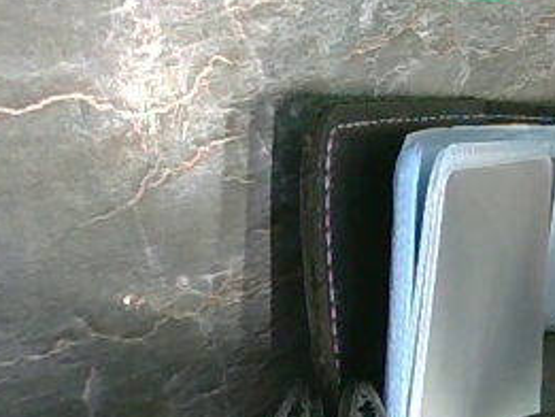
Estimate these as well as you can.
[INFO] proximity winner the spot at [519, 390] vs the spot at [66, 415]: The spot at [66, 415].
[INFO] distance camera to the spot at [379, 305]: 0.150 m.
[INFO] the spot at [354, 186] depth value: 0.142 m.
